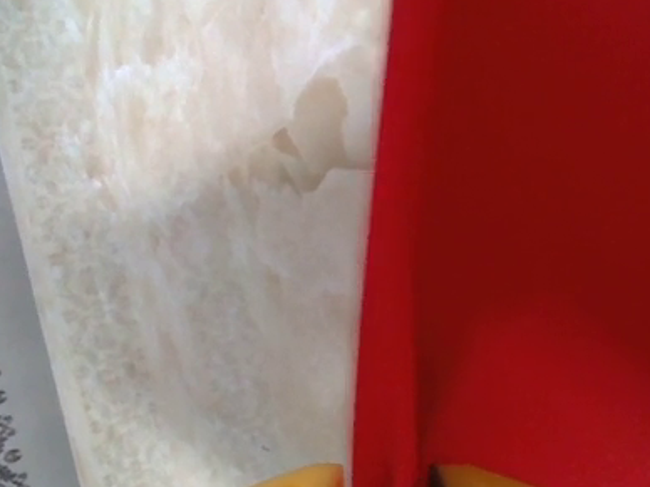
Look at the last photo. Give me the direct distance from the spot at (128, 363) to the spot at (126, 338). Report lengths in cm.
1.8 cm.
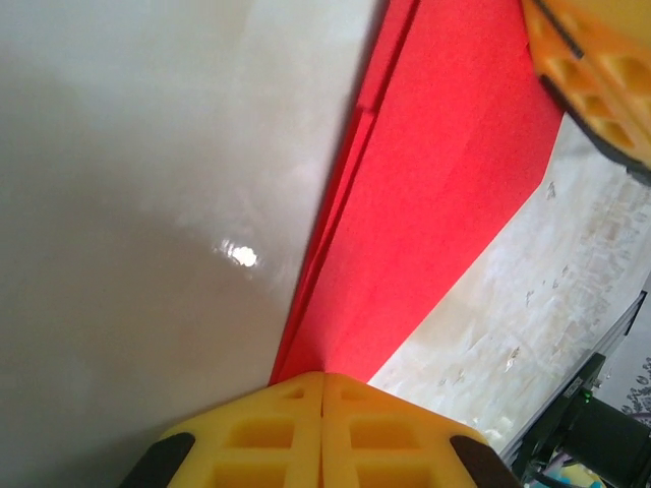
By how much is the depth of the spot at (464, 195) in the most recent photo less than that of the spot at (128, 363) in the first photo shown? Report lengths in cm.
28.5 cm.
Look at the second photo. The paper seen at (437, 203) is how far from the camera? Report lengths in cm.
10.0 cm.
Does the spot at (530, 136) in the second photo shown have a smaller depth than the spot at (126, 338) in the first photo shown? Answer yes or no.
Yes.
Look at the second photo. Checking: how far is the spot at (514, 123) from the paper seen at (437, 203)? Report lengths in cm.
3.6 cm.
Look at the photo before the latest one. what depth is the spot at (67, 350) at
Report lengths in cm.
54.0 cm.
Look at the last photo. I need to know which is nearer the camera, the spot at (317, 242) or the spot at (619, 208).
The spot at (317, 242).
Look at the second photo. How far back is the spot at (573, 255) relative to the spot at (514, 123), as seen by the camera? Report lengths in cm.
10.5 cm.
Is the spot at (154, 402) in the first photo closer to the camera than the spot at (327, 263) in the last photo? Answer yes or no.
No.
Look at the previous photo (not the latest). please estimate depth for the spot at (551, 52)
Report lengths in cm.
10.5 cm.
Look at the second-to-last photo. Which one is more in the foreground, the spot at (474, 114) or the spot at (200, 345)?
The spot at (474, 114).
